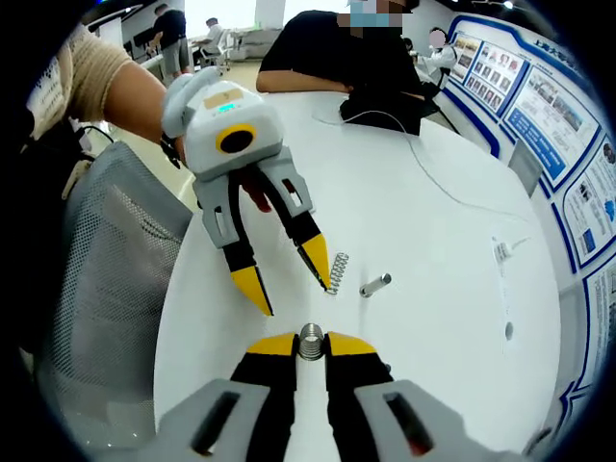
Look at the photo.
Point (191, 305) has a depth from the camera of 203 millimetres.
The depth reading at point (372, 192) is 322 millimetres.
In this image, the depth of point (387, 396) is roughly 47 millimetres.
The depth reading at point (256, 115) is 103 millimetres.
